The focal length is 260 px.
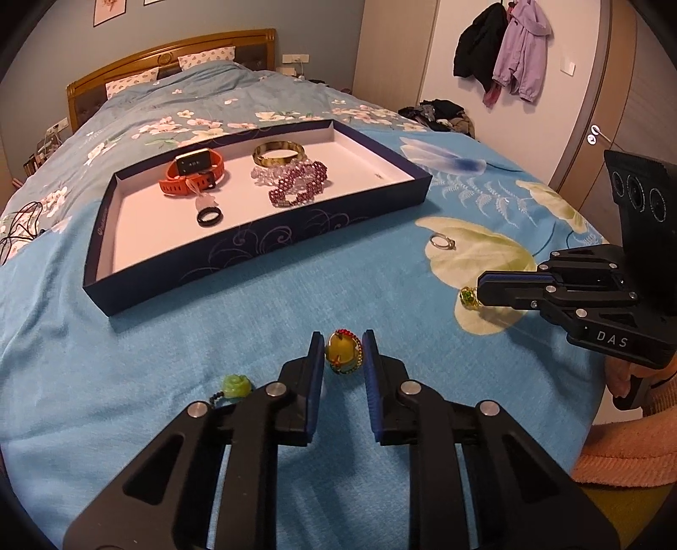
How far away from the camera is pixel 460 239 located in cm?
21.5

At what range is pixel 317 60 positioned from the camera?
180.6 centimetres

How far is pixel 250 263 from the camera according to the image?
170 millimetres

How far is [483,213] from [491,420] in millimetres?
250

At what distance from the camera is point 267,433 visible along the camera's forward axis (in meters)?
0.06

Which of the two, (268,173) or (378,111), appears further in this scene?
(378,111)

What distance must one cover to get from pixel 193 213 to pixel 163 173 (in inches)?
3.99

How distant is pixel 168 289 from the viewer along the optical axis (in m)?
0.14

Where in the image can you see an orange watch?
[193, 171]

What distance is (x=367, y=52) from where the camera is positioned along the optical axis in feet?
5.86

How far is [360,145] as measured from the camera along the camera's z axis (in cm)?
29.5

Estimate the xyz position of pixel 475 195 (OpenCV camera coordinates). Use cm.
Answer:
(16.4, -9.5, 28.1)

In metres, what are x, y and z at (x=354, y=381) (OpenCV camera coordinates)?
(0.007, 0.056, 0.126)

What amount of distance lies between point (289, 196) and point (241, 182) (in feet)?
0.19

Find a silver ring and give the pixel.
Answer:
(442,242)

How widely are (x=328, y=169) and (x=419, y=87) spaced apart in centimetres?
194.5

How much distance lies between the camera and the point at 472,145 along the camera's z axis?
1.441 feet

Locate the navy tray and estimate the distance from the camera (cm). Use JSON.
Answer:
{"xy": [260, 238], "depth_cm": 16.5}

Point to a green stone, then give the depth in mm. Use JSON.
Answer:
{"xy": [466, 296], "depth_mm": 166}

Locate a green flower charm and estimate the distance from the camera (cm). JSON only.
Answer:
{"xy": [237, 386], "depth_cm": 10.8}

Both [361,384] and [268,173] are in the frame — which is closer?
[361,384]

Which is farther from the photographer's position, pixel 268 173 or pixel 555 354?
pixel 268 173
